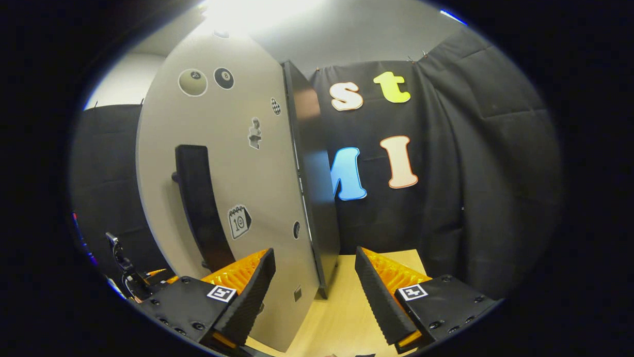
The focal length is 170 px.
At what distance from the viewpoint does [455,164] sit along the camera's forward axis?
2.032ft

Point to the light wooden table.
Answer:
(344, 313)

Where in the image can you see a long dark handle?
[202,210]

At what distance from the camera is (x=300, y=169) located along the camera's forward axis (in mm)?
413

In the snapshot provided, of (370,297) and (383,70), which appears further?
(383,70)

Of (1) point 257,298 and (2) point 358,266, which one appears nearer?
(1) point 257,298

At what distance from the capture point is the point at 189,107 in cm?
14.0

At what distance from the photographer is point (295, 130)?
0.396 metres

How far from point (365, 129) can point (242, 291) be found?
90.1 cm

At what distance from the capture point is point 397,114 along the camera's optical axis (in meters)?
0.767

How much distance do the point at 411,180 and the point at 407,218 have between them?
0.231 metres

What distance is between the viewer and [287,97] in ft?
1.282

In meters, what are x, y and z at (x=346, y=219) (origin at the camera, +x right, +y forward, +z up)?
(0.161, 0.872, -0.253)

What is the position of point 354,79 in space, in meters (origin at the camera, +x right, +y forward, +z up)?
(0.241, 0.853, 0.711)

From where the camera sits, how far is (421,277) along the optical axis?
7.4cm

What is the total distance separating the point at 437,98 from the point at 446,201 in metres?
0.629

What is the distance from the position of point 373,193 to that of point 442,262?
66.3 centimetres

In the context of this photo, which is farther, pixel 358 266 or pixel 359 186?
pixel 359 186

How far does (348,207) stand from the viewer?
86.5 centimetres
